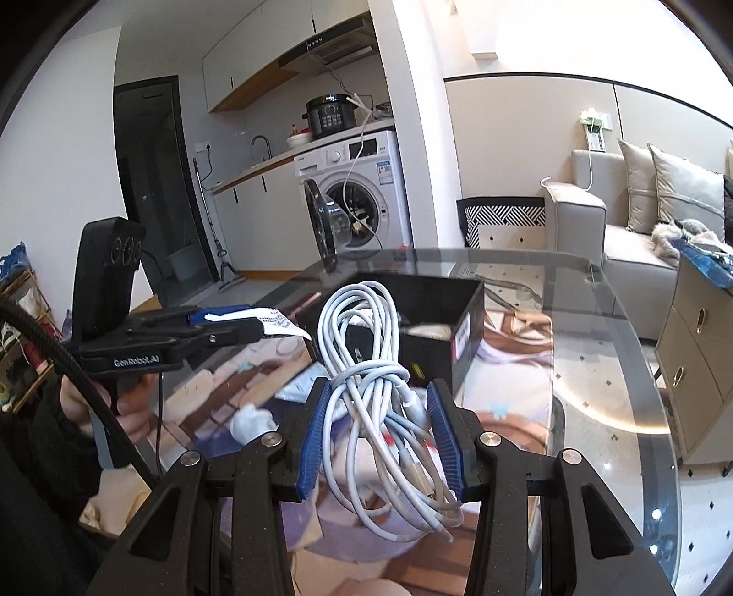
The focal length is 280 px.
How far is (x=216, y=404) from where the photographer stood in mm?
296

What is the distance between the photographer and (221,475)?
0.201ft

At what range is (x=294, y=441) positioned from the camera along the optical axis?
7.6 cm

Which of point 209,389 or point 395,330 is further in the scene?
point 209,389

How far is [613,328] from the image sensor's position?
28.3cm

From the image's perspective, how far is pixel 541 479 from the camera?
61mm

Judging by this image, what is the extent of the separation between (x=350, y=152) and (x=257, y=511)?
1.402 metres

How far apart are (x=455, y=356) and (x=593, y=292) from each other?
34.7 cm

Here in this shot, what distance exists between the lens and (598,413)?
0.621 feet

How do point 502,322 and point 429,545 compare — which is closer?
point 429,545

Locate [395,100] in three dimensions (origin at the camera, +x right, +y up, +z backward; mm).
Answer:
(69, 961, -970)

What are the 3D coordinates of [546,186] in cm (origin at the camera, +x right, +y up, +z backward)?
(80.1, 63.2, -107.4)

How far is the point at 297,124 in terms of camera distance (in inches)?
71.19

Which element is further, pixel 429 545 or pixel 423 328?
pixel 423 328

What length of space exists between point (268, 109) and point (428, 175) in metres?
1.853

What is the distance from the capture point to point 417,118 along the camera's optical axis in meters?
0.985

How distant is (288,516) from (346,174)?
137.3cm

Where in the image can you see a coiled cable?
[380, 389]
